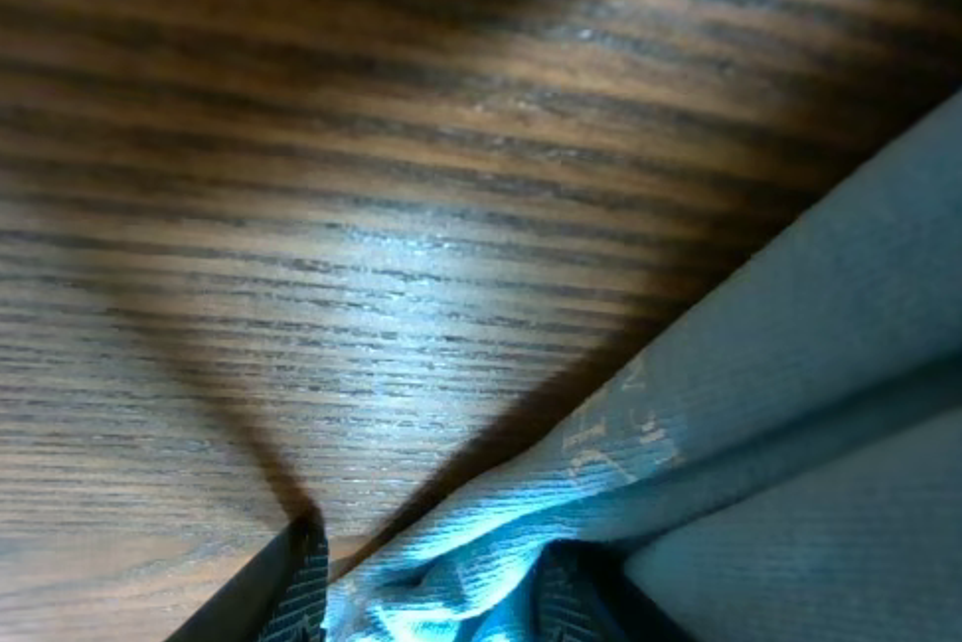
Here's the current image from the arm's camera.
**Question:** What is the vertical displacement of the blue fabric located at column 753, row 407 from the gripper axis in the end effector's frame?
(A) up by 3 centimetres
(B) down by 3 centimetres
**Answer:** A

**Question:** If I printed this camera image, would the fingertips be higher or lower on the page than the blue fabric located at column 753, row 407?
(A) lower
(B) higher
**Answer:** A

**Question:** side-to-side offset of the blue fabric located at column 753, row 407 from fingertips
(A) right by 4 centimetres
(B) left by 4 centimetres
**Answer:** A

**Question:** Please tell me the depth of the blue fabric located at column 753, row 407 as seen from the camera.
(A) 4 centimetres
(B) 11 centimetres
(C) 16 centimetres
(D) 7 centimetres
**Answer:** D

